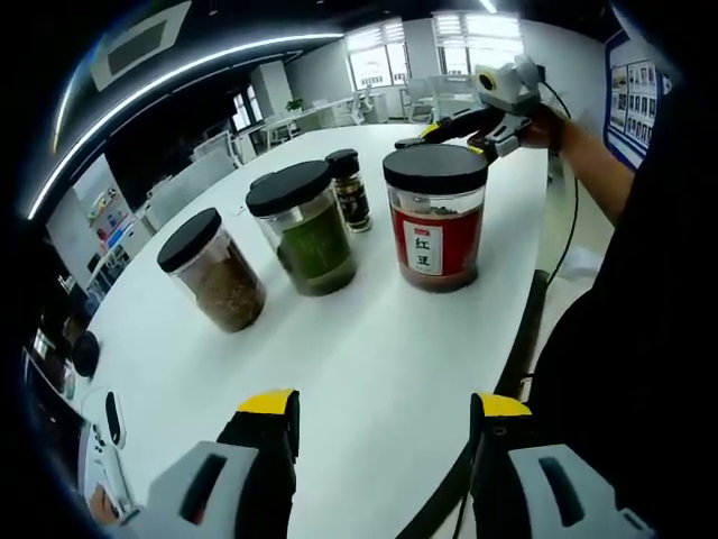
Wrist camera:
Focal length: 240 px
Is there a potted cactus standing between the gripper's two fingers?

No, there is nothing but bare tabletop between the fingers.

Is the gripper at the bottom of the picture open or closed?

The gripper is open, with its two fingers spread apart.

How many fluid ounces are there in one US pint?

16 fluid ounces

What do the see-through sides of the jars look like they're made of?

Clear plastic or glass

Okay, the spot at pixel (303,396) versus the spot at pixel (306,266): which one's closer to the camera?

The spot at pixel (303,396).

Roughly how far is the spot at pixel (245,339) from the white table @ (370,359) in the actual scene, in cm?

About 14.4 cm.

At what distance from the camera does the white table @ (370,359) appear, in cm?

About 19.3 cm.

